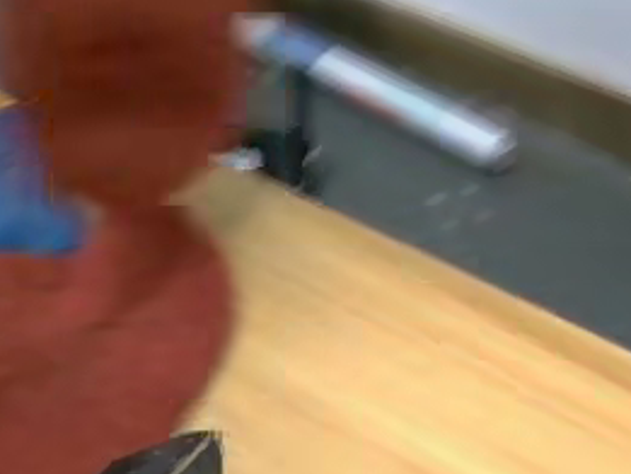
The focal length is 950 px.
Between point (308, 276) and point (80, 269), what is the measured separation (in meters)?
0.07

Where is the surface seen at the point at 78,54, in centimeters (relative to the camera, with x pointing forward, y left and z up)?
(25.2, 6.0, 4.5)

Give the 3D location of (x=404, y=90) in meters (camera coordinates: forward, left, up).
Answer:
(1.249, -0.117, 0.184)

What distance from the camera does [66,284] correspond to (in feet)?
0.95

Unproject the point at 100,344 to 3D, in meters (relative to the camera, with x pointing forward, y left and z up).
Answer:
(0.277, 0.062, -0.032)

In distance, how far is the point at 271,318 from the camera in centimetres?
28.6

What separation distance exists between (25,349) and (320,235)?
0.313 feet

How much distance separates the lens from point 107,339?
0.28 m

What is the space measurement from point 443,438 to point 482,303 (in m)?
0.05

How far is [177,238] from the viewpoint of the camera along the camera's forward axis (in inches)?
11.84

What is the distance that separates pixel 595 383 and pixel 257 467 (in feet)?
0.32

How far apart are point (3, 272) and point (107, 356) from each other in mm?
44

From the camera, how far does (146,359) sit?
27.5 centimetres

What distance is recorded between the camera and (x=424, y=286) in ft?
0.94

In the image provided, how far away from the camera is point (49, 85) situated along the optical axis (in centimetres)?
25.6

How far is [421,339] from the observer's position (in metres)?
0.28

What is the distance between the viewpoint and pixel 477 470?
0.25 metres
